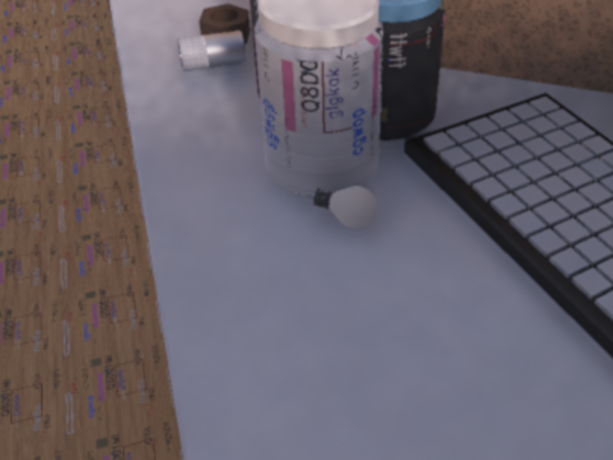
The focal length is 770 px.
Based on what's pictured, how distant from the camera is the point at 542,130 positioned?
527 millimetres

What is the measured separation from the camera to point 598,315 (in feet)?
1.335

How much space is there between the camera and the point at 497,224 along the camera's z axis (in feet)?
1.517

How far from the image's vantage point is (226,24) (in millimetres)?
641
